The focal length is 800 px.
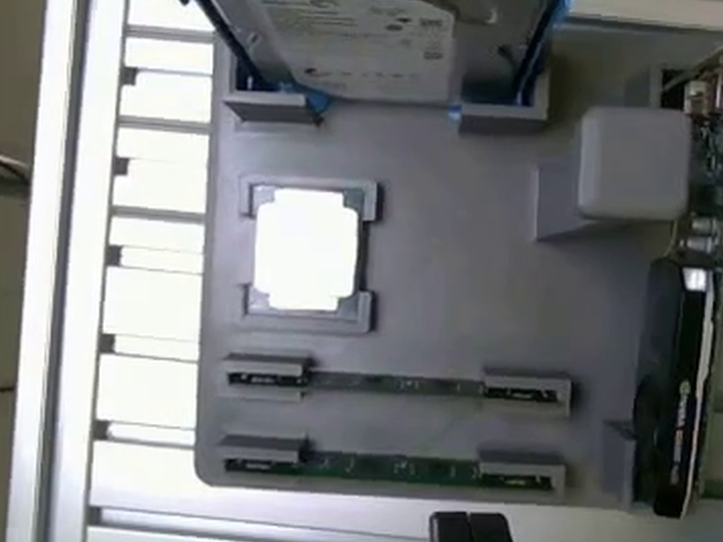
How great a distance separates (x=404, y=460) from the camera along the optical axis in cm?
34.0

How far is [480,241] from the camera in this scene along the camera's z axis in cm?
34.1

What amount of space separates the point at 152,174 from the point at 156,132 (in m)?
0.019

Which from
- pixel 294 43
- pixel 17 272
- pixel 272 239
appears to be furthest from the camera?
pixel 17 272

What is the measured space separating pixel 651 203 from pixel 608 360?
14.8 centimetres

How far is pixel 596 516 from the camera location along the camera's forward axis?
345 mm

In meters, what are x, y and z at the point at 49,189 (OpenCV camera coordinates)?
(-0.138, -0.036, 0.364)

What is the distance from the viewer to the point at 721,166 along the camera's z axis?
10.32 inches

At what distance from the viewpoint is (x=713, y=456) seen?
34.4 centimetres

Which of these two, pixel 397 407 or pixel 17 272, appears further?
pixel 17 272

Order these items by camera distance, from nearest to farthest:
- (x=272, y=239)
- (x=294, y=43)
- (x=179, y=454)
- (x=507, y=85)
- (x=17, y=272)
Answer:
(x=294, y=43)
(x=507, y=85)
(x=272, y=239)
(x=179, y=454)
(x=17, y=272)

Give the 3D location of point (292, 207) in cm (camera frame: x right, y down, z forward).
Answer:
(-2.8, -2.6, 33.5)

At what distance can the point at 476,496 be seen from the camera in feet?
1.134

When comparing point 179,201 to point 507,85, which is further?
point 179,201

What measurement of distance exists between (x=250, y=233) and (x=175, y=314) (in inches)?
2.02

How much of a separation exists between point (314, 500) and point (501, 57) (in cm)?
20.5

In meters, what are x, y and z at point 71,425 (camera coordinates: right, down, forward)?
(-0.131, 0.070, 0.364)

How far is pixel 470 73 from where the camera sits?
29.0cm

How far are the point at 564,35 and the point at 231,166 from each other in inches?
6.03

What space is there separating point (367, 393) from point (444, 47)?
0.497 feet

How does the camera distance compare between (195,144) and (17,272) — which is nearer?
(195,144)

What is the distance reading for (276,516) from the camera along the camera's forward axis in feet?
1.167

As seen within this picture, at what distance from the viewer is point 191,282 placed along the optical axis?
1.180 feet
